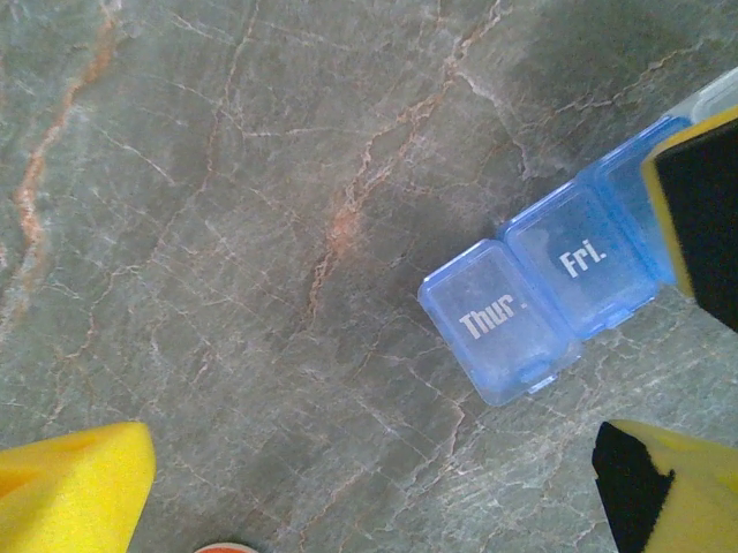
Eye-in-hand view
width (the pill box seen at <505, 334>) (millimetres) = 31
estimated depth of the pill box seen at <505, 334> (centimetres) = 13.4
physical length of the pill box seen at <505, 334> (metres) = 0.047
